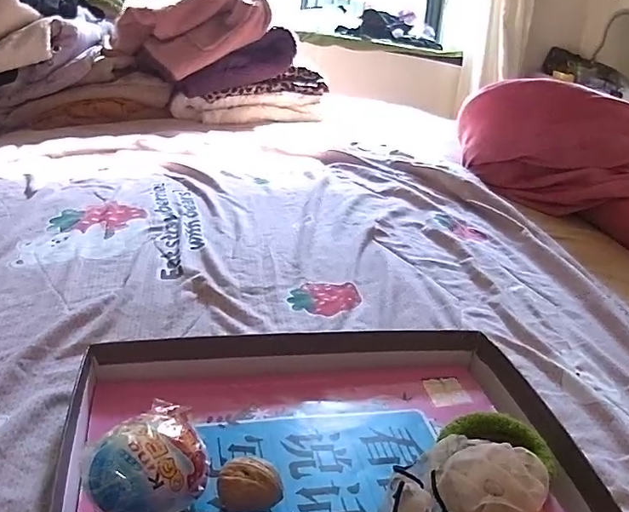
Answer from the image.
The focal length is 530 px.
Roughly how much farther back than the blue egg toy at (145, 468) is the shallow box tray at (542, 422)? 10.3 centimeters
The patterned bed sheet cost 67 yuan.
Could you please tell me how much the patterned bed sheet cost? 67 yuan
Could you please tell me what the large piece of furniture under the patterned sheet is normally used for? It is normally used for sleeping or resting.
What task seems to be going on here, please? Collecting or sorting small items in a box
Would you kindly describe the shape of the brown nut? Roundish, with a bumpy shell
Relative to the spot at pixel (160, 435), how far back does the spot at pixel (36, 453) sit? 3.6 centimeters
